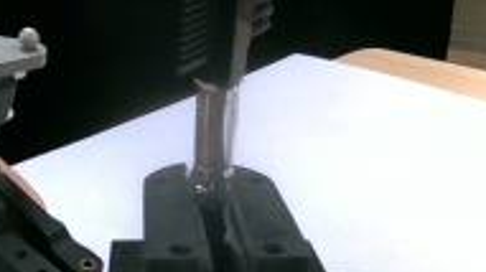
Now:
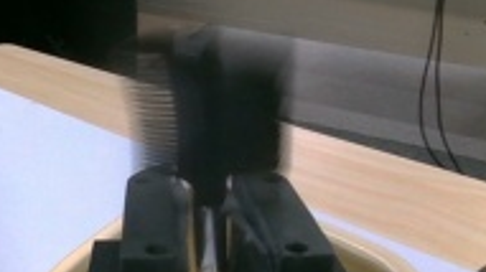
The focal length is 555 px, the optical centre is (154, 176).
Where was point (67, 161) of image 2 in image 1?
out of view
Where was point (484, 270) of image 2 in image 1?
out of view
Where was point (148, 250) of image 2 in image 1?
on the gripper
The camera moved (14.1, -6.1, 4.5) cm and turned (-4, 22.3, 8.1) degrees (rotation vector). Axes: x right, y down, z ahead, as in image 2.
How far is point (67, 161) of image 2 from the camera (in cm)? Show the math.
Same point in image 1: out of view, so can't triangulate
Depth by eye ≈ 37.7 cm
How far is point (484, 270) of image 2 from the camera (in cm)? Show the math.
Same point in image 1: out of view, so can't triangulate
Depth by eye ≈ 29.0 cm
